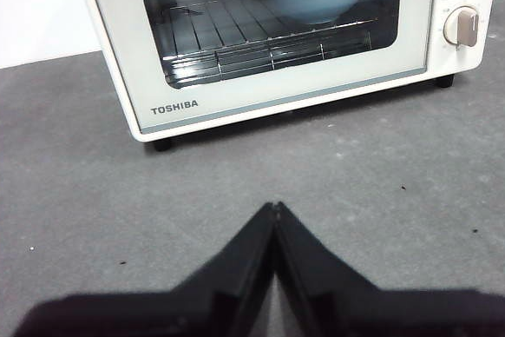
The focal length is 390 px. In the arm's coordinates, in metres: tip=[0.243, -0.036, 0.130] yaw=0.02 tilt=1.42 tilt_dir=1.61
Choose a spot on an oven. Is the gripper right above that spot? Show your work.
Oven: pixel (120, 39)
Spot straight below the gripper: below the picture
Offset right in the picture ~ -0.127 m
Offset up in the picture ~ 0.228 m
Picture right, in the arm's axes = (cos(yaw), sin(yaw)) = (cos(0.02), sin(0.02)) = (1.000, 0.020)
Picture up, in the arm's axes = (-sin(yaw), cos(yaw)) = (-0.020, 1.000)
Move = offset right * picture right + offset up * picture up = -0.127 * (1.000, 0.020) + 0.228 * (-0.020, 1.000) = (-0.132, 0.225) m
Goal = tip + move = (0.243, -0.036) + (-0.132, 0.225) = (0.111, 0.189) m
Distance to move = sqrt((-0.132)**2 + 0.225**2) = 0.261 m
Lined up (within 0.02 m)? 0.261 >= 0.02, so no
